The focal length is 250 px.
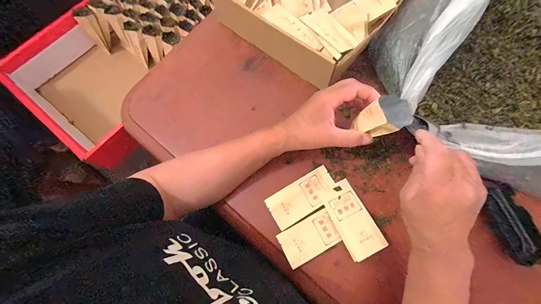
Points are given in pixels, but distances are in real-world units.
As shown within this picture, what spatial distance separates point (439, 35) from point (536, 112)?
177 mm

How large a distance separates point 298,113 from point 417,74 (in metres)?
0.17

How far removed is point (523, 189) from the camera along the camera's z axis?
36.2 centimetres

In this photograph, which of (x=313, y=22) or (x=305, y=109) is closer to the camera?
(x=305, y=109)

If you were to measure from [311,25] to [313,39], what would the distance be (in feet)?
0.07

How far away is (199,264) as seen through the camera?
0.26m

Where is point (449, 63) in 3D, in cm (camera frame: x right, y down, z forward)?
(27.5, -13.5, 38.3)

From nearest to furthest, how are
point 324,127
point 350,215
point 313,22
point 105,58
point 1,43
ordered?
point 324,127, point 350,215, point 313,22, point 105,58, point 1,43

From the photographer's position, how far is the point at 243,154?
349mm

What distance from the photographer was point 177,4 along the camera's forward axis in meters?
0.61

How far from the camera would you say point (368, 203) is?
38.2 centimetres

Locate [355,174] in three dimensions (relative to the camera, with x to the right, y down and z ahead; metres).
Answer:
(0.136, 0.036, 0.398)

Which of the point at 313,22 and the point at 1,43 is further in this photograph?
the point at 1,43

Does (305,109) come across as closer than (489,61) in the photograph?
Yes

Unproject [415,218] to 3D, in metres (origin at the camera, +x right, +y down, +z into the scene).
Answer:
(0.163, 0.074, 0.280)

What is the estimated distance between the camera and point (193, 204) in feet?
1.16

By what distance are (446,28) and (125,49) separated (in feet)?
2.33

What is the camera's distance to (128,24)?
57.9cm

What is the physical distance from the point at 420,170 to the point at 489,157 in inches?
5.25

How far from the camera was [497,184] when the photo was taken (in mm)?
372

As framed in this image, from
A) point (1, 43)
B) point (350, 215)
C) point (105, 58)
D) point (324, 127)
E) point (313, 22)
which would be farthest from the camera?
point (1, 43)

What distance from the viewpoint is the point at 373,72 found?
42.2cm

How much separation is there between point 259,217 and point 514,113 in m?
0.40
